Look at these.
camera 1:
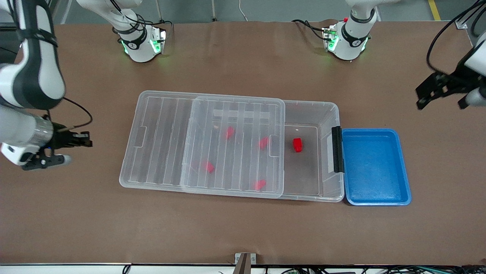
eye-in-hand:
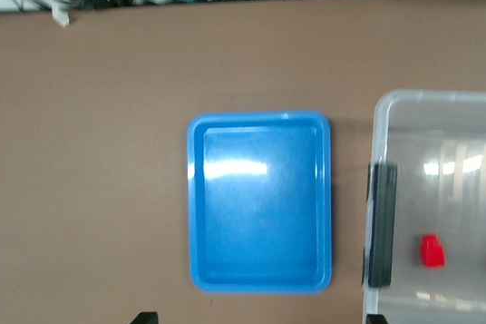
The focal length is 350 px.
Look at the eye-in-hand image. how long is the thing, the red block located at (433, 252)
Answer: About 6 centimetres, I think.
